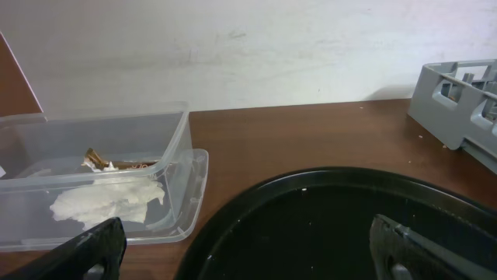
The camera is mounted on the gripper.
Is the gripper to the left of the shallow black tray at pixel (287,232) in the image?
Yes
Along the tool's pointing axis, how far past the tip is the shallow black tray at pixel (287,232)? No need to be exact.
Roughly 15 cm
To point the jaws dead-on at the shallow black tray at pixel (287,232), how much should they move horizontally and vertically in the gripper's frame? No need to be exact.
5 cm right, 15 cm down
